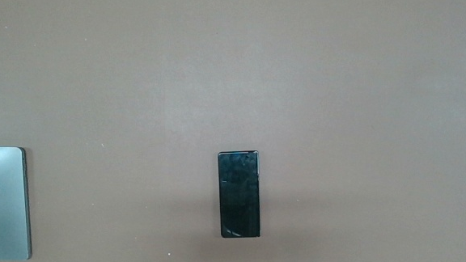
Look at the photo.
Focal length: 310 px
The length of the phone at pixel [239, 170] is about 0.156 m.
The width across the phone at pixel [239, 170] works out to 0.070 m.
